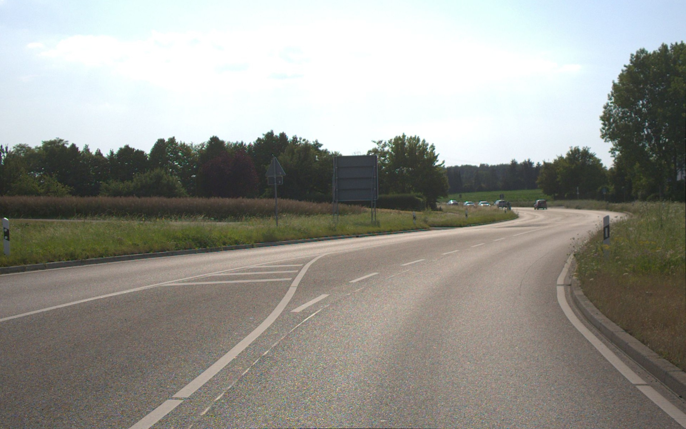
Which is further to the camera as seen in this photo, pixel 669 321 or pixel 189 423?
pixel 669 321

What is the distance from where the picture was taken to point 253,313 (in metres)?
16.2

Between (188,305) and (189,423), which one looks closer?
(189,423)

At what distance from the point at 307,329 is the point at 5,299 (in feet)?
18.6

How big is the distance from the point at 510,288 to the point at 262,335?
823cm

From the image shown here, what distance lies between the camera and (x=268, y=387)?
9883mm

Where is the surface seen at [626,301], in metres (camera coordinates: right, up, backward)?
(3.61, -1.15, -15.44)

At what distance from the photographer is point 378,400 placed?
932 cm

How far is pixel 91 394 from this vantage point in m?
9.33

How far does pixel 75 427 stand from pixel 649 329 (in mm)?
6922

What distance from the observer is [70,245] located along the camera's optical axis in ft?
95.9

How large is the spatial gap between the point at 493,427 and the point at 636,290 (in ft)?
31.7

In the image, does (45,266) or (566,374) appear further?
(45,266)

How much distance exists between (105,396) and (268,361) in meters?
2.47

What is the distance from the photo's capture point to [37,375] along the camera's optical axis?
407 inches

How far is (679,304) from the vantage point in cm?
1596

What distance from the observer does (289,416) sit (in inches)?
342

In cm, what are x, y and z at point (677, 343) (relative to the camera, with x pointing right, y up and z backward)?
(314, -124, -1141)

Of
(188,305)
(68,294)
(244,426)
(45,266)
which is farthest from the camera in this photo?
(45,266)

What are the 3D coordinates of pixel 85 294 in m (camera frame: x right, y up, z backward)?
(-3.97, -1.30, -19.03)

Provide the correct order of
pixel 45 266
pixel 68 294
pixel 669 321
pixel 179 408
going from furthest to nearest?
pixel 45 266 → pixel 68 294 → pixel 669 321 → pixel 179 408

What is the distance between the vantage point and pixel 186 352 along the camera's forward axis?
12.1 metres

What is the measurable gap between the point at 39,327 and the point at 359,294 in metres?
6.67
